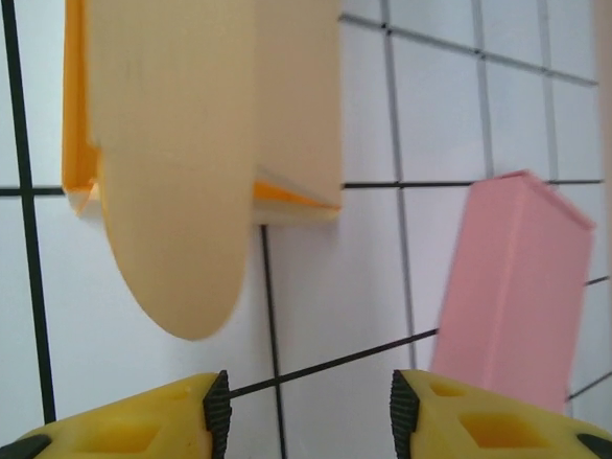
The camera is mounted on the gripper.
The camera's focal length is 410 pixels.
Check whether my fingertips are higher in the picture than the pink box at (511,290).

no

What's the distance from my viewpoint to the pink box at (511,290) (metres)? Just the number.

0.257

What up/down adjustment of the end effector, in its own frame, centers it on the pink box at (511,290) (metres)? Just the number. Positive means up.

-0.069

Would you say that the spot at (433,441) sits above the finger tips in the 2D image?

no

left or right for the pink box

right

